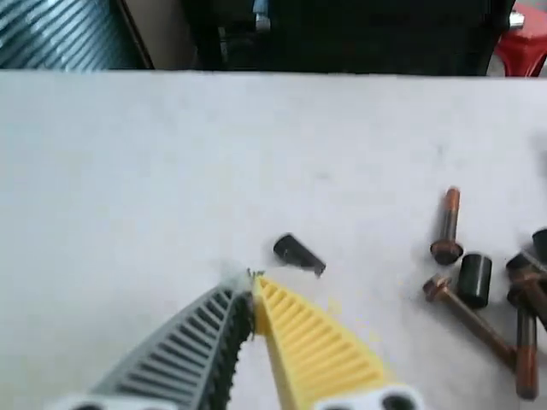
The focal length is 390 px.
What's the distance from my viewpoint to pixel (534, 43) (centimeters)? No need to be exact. 128 centimeters
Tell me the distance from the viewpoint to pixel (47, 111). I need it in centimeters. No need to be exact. 42 centimeters
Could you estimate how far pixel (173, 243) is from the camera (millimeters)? 291 millimeters
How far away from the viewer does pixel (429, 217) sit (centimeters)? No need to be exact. 30 centimeters
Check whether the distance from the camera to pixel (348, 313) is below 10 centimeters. no
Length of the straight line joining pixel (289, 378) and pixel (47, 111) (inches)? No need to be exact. 17 inches
